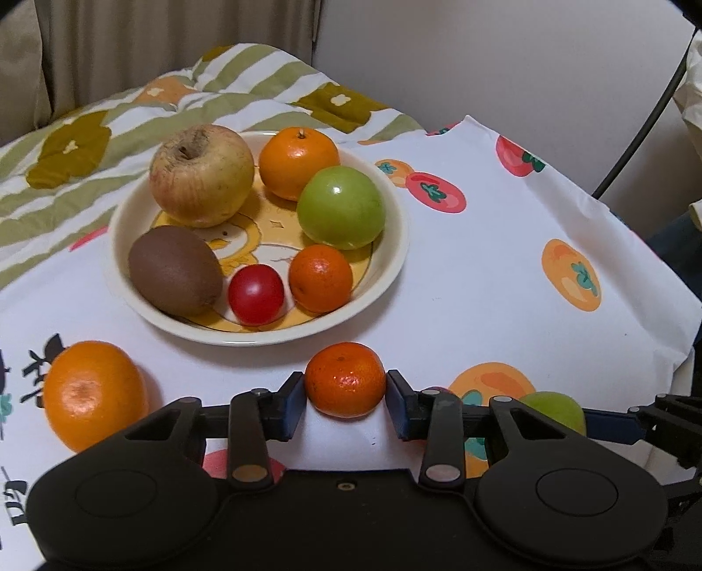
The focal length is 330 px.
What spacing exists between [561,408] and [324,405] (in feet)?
0.41

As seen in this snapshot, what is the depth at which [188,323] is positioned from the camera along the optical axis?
0.17 m

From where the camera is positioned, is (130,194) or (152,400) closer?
(152,400)

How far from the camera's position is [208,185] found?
6.82 inches

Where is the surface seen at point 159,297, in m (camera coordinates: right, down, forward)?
(-0.097, -0.004, 0.151)

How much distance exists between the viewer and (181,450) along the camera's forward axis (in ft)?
0.23

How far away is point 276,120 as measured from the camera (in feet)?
2.01

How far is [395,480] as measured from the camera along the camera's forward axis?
0.06 m

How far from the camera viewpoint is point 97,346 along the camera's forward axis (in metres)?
0.12

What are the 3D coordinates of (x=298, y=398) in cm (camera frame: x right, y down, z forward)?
(-2.0, 3.9, 13.4)

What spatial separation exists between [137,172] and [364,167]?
52.4cm

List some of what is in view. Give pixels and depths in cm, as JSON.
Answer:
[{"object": "yellow-red apple", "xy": [202, 176], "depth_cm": 17.0}, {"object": "small mandarin", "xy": [320, 277], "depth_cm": 17.0}, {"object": "loose orange", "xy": [92, 395], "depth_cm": 10.8}, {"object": "red plum-like fruit", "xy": [256, 294], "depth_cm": 16.5}, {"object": "striped quilt", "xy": [88, 145], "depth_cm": 50.2}, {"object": "kiwi", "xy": [174, 270], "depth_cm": 15.4}]

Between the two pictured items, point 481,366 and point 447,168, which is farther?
point 447,168

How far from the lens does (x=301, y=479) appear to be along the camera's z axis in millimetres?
62

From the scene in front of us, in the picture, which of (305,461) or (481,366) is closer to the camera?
(305,461)

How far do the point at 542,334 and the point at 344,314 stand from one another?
0.544ft

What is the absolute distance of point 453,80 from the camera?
73.5 centimetres

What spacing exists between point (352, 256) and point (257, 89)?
83.1cm
